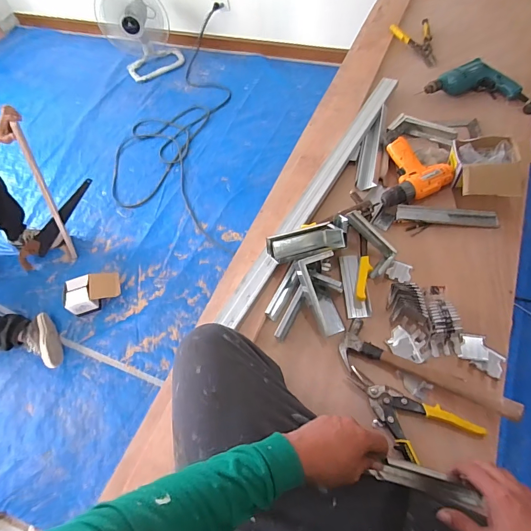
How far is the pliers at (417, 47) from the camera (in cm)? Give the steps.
Edge pixels: (424, 19), (432, 67)
True span parallel to the image plane ≈ 16.4 cm
Span in the image = √((432 − 424)² + (67 − 19)²) = 49 px
Focal length ≈ 370 px
Depth = focal length × true span / span in the image = 370 × 16.4 / 49 = 123.8 cm
